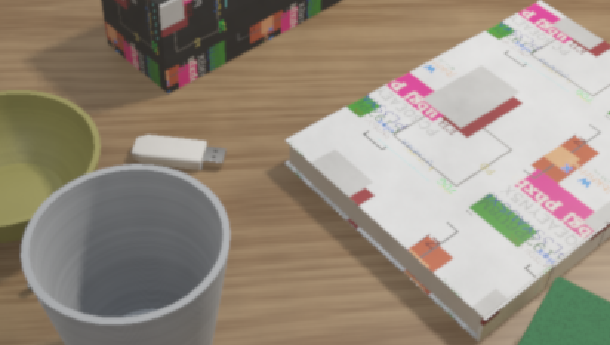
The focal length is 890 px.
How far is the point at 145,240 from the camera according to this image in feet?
1.389

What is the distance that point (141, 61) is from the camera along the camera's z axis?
57.3cm

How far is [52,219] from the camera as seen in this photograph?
1.264ft

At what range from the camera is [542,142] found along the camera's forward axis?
52.0 centimetres

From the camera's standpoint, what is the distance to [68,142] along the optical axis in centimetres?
51.1

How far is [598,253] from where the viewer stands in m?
0.490

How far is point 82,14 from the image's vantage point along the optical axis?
2.040 feet
